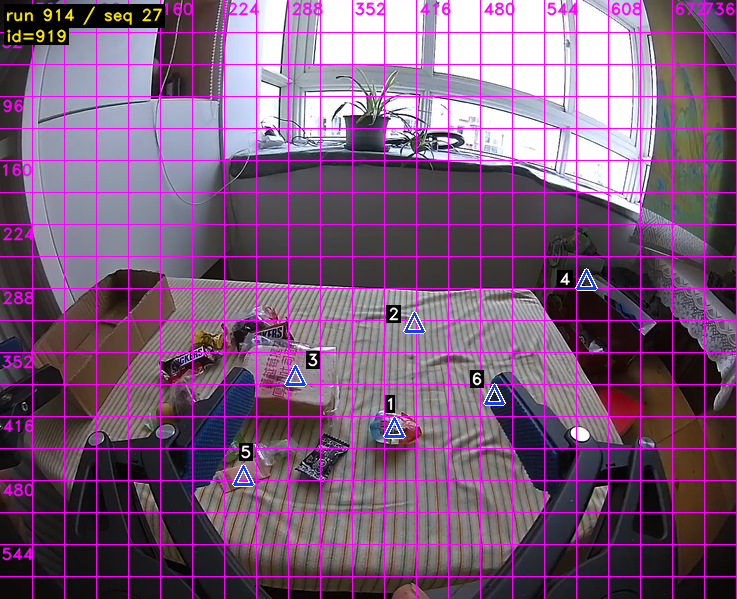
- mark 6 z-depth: 10 centimeters
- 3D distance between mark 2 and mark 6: 31 centimeters
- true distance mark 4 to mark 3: 88 centimeters
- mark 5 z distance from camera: 19 centimeters
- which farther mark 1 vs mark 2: Mark 2
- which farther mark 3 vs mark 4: Mark 4
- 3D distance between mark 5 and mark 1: 15 centimeters
